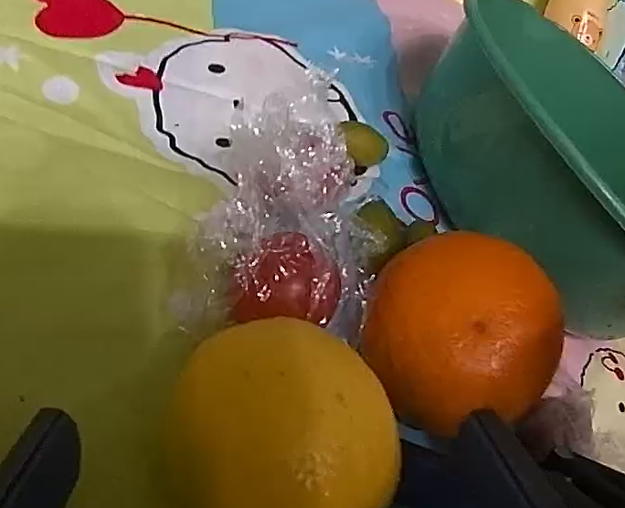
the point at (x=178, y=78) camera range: 0.207 meters
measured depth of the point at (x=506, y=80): 0.202 meters
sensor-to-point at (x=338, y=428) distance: 0.110 meters
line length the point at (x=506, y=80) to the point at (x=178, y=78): 0.128 meters
